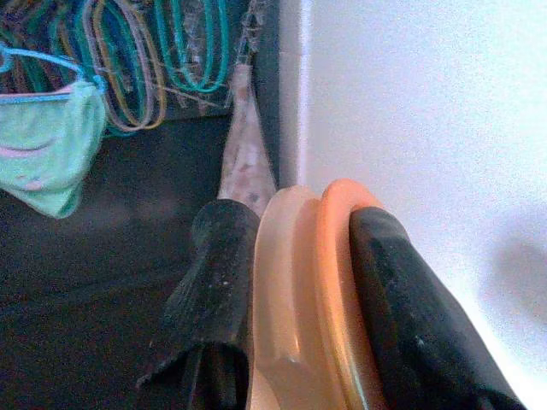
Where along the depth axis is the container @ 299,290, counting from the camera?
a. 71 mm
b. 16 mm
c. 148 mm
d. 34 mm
a.
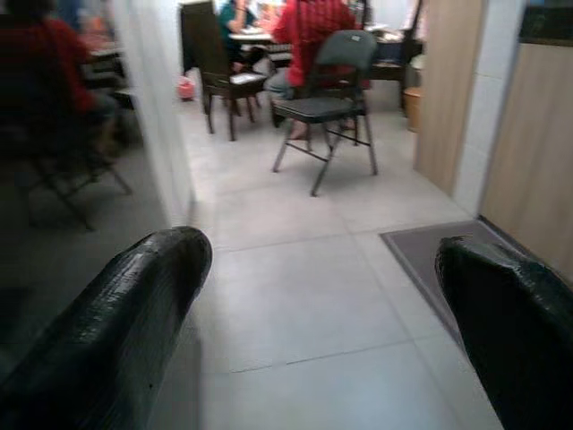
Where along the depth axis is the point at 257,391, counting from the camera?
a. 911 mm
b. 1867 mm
a.
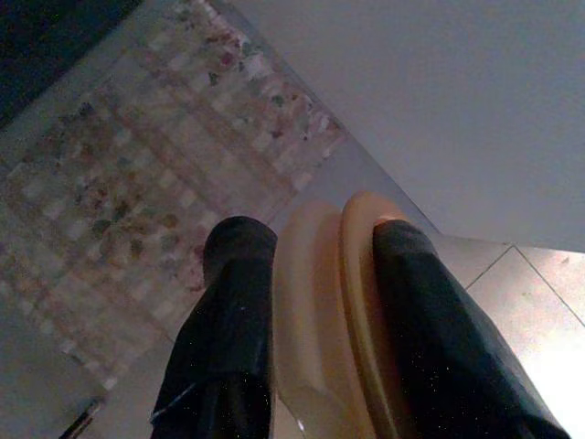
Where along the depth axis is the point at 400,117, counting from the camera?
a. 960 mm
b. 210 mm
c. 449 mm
c.
